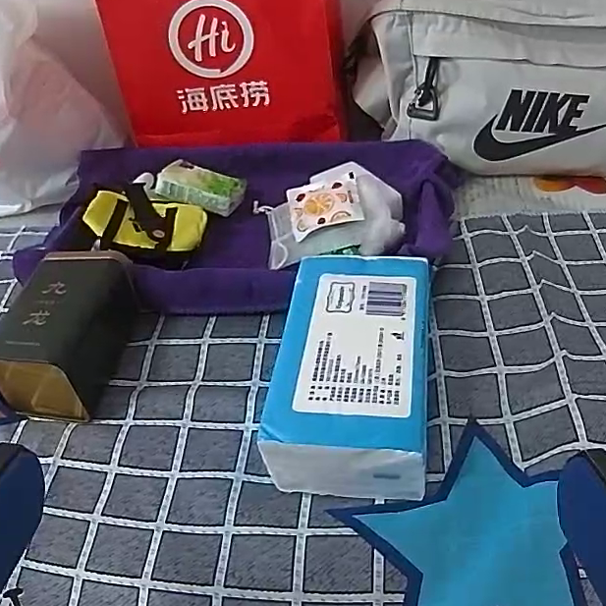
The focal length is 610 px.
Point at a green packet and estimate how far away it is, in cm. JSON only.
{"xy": [201, 187], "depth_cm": 55.0}
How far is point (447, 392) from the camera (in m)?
0.390
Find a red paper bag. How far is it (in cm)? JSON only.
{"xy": [220, 29], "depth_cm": 54.8}
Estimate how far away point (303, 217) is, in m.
0.513
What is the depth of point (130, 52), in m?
0.574
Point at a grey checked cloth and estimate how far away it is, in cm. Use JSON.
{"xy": [242, 590], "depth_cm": 29.7}
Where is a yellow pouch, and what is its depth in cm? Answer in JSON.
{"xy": [143, 221], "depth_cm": 52.5}
